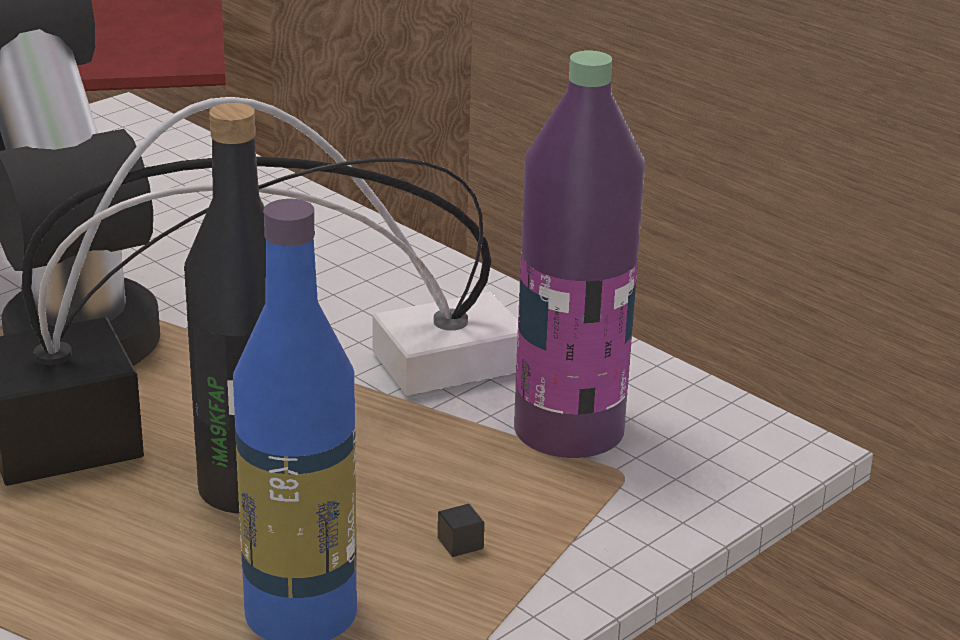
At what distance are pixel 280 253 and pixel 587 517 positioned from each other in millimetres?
369

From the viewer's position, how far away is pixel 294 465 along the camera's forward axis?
1.104m

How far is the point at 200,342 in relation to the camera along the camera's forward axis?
124.2 centimetres

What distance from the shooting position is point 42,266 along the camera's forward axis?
142.6cm

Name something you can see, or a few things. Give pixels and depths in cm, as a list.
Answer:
- bottle (578,269): 129.6 cm

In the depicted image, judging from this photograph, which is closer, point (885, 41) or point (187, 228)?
point (187, 228)

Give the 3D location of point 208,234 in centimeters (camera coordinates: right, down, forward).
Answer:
(-18.5, -5.8, 121.3)

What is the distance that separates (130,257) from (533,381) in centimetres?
31.6

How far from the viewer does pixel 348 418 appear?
43.86 inches

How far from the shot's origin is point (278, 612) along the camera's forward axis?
1162 millimetres

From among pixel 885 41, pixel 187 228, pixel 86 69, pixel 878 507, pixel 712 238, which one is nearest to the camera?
pixel 187 228

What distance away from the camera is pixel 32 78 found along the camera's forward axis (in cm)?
142.4

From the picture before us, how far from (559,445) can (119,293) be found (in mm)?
394

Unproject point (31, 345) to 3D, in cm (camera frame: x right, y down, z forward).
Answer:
(-34.1, 1.9, 135.3)

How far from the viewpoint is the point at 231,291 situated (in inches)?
47.68

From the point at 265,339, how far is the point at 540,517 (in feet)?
1.030

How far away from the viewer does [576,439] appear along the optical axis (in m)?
1.369

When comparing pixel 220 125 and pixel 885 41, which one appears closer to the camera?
pixel 220 125
